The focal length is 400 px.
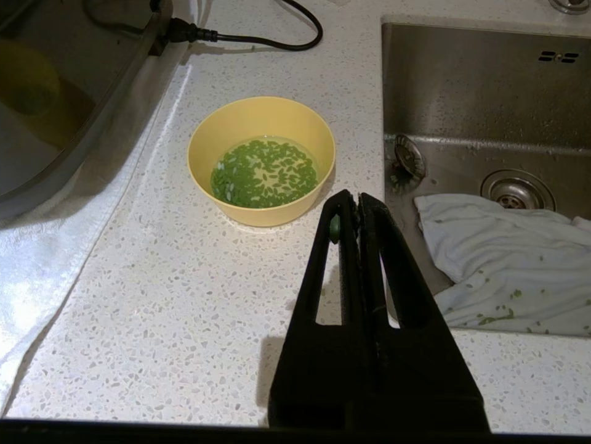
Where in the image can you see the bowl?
(261, 118)

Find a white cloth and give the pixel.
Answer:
(551, 265)

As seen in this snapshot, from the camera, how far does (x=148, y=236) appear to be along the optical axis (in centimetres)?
31.6

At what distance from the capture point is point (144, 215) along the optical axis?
32.6cm

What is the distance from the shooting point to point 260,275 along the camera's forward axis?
29.5cm

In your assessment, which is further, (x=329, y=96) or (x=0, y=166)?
(x=329, y=96)

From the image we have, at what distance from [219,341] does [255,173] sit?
5.31 inches

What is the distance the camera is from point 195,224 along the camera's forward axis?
320mm

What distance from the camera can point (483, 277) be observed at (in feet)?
1.385

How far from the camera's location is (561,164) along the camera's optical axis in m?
0.521

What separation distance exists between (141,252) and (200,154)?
0.088 meters

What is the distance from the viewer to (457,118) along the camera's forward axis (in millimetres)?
517

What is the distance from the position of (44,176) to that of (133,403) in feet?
0.491

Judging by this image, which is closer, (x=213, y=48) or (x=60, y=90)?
(x=60, y=90)

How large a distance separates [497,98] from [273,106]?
32.8 cm

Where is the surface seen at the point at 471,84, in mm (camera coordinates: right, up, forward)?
(219, 171, 479)

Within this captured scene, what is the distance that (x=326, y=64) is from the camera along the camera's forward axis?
0.408m

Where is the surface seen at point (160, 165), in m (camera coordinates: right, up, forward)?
(-0.116, 0.049, 0.351)
